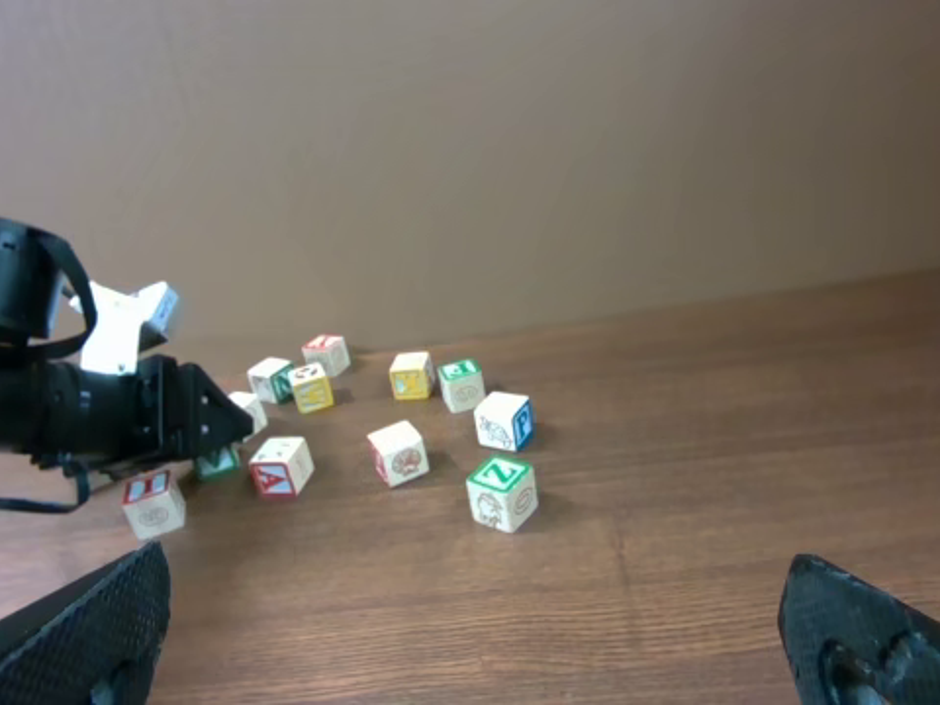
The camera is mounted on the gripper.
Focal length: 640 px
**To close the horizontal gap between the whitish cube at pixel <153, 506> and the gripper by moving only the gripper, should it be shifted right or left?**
left

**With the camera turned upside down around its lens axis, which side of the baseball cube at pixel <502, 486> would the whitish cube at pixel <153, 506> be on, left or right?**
right

